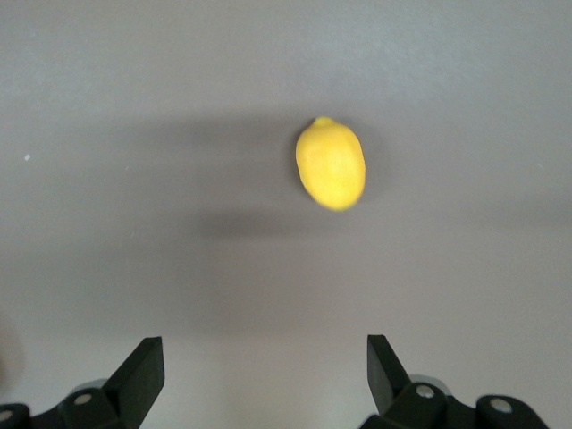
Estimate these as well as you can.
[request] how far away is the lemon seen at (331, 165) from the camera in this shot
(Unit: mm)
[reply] About 329 mm.
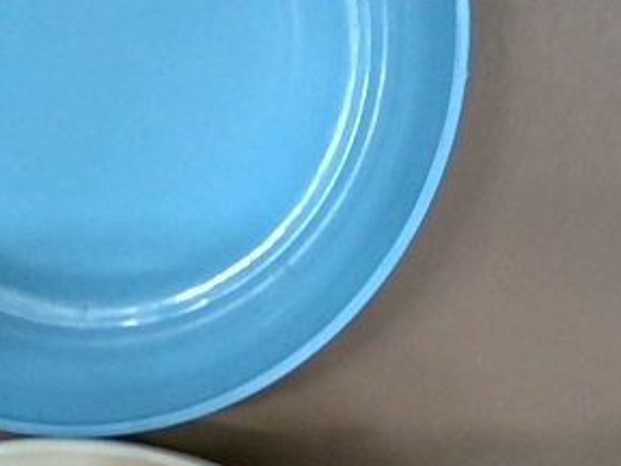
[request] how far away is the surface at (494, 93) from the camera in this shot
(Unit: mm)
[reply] About 214 mm.
